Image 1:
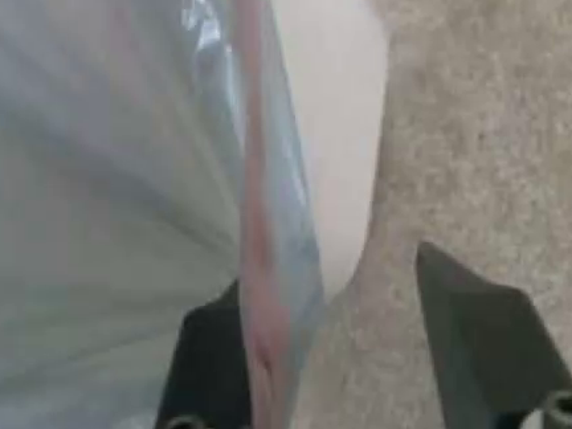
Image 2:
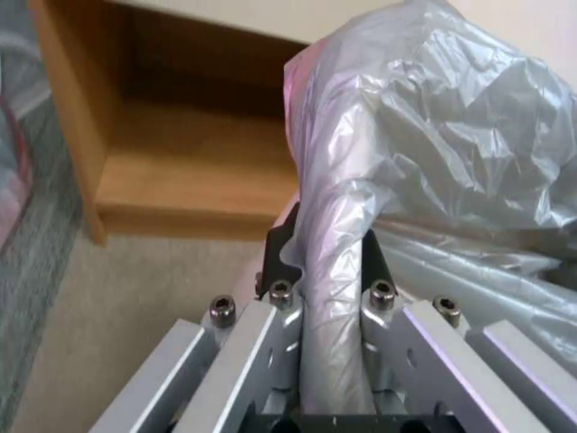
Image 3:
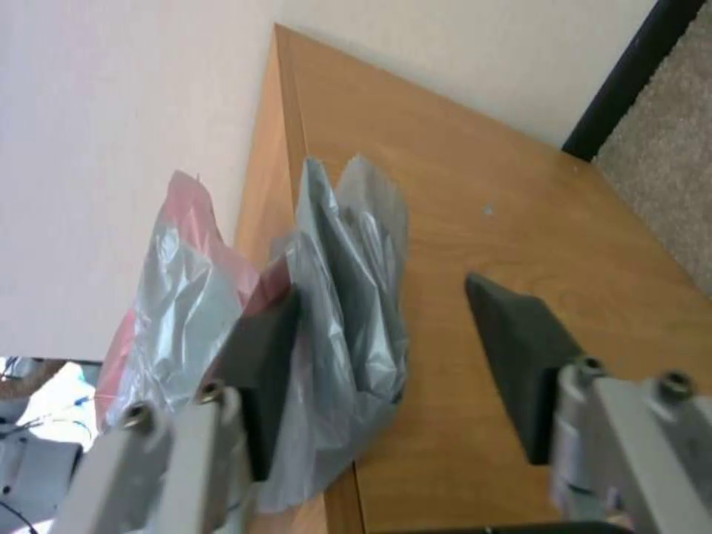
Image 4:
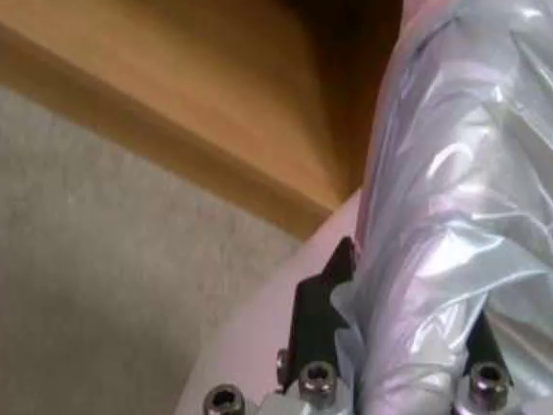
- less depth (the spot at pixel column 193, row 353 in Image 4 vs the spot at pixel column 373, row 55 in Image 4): spot at pixel column 193, row 353 in Image 4
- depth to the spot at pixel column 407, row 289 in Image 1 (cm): 32.9
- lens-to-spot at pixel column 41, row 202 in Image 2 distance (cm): 44.5
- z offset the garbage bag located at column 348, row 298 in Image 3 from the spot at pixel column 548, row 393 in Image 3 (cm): 3.3
